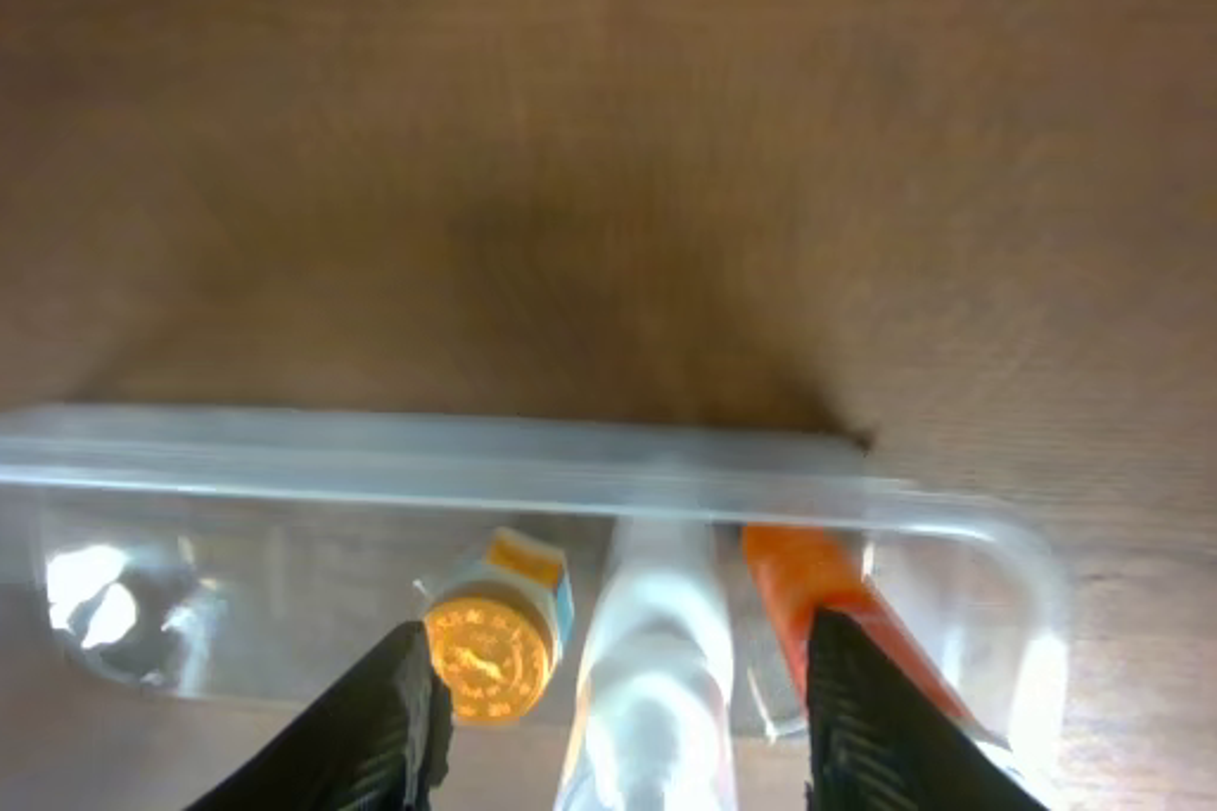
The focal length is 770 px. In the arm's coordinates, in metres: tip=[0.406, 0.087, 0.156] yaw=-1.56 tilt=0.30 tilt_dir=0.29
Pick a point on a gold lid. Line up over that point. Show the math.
Gold lid: at (492, 658)
Where the gripper would land: (633, 417)
Gap right in the picture: about -0.036 m
Gap up in the picture: about -0.058 m
Picture right, in the arm's axes = (cos(yaw), sin(yaw)) = (cos(-1.56), sin(-1.56)) = (0.011, -1.000)
Picture up, in the arm's axes = (-sin(yaw), cos(yaw)) = (1.000, 0.011)
Move = gap right * picture right + gap up * picture up = -0.036 * (0.011, -1.000) + (-0.058) * (1.000, 0.011) = (-0.058, 0.035) m
New position = tip + move = (0.406, 0.087) + (-0.058, 0.035) = (0.348, 0.122) m
Distance to move = sqrt((-0.058)^2 + 0.035^2) = 0.068 m
Lined up before the move (within 0.02 m)? 0.068 >= 0.02, so no
